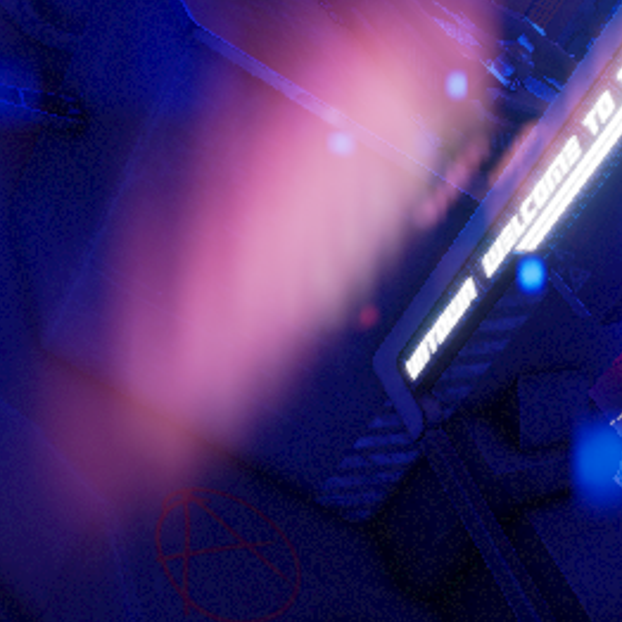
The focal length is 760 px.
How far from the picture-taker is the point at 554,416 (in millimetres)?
10363

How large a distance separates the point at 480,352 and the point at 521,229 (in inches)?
119

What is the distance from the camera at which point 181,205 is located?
9446 mm

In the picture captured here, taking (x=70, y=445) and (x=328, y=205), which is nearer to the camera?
(x=328, y=205)

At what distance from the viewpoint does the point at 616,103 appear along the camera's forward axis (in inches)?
222

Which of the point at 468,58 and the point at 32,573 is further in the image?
the point at 32,573

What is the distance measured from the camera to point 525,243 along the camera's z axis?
6458mm

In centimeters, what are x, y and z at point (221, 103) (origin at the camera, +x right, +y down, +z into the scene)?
(-94, -234, 860)

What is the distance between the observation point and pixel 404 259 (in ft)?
29.3

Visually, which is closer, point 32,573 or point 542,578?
point 542,578

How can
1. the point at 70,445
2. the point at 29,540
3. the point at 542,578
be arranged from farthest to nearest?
the point at 29,540 → the point at 70,445 → the point at 542,578

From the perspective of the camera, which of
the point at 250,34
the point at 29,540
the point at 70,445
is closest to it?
the point at 250,34

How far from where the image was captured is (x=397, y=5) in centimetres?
954

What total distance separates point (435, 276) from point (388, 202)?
5.25 feet

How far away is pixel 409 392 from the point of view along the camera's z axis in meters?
7.62

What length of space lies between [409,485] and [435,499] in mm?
507

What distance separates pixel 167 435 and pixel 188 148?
3971 mm

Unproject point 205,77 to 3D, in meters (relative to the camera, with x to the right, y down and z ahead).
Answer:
(-1.12, -2.60, 8.50)

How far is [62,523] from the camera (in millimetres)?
10639

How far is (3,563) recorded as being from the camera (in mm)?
11570

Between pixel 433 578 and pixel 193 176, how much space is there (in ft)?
19.6

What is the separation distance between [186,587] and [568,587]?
430 centimetres

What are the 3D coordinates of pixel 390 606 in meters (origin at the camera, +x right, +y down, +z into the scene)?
(1.15, 3.66, 10.59)
